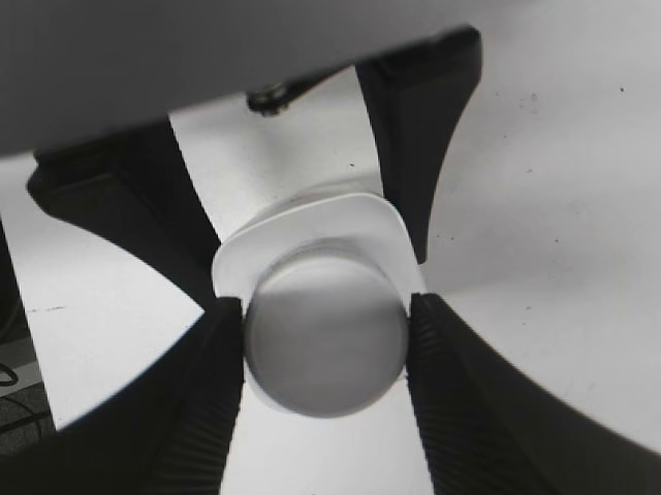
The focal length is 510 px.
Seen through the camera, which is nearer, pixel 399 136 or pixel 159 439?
pixel 159 439

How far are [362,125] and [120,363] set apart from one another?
0.165 m

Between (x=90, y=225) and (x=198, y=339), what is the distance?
0.049m

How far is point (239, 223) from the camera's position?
0.240m

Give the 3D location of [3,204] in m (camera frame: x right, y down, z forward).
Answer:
(-0.156, -0.011, 0.243)

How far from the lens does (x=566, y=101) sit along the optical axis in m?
0.228

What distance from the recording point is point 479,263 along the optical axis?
23.8 centimetres

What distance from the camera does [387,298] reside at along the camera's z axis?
0.119 m

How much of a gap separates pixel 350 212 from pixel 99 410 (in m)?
0.088

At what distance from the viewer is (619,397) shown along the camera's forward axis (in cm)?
24.3

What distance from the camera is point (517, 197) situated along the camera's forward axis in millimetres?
234

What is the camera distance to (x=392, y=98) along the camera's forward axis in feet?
0.381

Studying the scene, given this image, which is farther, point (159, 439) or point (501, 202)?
point (501, 202)

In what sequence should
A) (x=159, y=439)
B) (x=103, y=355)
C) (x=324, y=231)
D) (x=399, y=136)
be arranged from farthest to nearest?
(x=103, y=355), (x=324, y=231), (x=399, y=136), (x=159, y=439)

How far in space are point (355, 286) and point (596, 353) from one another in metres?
0.177

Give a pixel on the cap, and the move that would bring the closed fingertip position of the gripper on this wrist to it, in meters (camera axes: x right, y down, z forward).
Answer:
[323, 351], offset (-0.001, 0.003, -0.003)

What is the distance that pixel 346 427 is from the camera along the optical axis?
0.818 feet

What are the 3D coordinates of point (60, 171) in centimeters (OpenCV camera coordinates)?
(-6.3, -1.3, 11.7)
